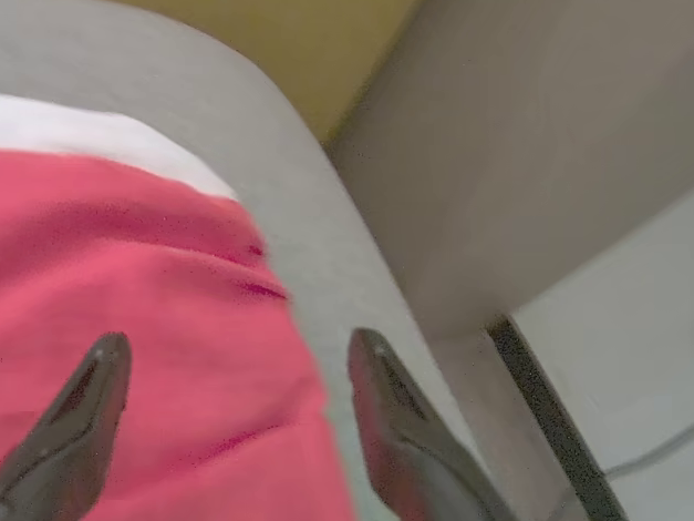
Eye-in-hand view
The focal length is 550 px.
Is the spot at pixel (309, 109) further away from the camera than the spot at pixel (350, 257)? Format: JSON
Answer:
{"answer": true}
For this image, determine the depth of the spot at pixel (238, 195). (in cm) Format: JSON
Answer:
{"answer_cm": 23.5}
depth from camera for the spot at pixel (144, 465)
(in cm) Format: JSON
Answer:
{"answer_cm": 14.4}
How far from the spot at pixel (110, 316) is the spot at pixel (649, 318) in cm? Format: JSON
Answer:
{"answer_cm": 66.1}
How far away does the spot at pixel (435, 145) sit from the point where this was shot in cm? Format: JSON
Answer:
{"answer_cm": 54.7}
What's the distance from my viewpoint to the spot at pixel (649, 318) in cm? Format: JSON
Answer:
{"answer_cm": 68.1}
